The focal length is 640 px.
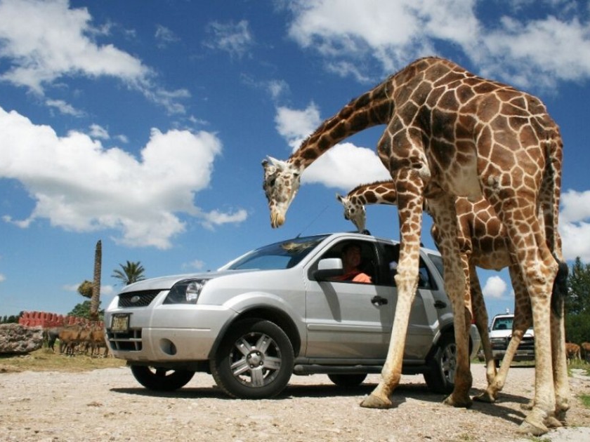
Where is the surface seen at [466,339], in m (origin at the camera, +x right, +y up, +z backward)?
(2.10, -1.46, -7.77)

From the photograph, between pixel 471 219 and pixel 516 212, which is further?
pixel 471 219

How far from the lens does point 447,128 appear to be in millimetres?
7266

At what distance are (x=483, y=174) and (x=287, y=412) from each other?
3.11 m

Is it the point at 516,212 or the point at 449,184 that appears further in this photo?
the point at 449,184

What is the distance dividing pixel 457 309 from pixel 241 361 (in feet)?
8.90

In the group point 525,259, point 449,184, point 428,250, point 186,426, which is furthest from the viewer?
point 428,250

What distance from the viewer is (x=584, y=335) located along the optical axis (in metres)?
61.1

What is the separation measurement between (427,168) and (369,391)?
3437mm

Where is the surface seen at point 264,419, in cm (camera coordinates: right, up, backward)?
(-26, -170, -549)

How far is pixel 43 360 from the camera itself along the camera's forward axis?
19.8m

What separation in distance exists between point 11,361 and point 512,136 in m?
16.8

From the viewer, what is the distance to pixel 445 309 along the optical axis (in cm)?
896

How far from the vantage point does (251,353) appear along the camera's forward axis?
6933 mm

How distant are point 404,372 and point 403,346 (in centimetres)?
156

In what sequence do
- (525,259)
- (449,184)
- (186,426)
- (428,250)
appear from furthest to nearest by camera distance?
(428,250) → (449,184) → (525,259) → (186,426)

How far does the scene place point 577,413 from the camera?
747 cm

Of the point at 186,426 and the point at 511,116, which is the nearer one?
the point at 186,426

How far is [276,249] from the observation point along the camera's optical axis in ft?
27.8

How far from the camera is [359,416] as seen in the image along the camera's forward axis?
6.16 m

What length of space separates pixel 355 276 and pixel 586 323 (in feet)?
203

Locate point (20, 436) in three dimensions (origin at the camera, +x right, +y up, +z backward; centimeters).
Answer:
(-191, -151, -455)

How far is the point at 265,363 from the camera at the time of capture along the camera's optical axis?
6974 mm
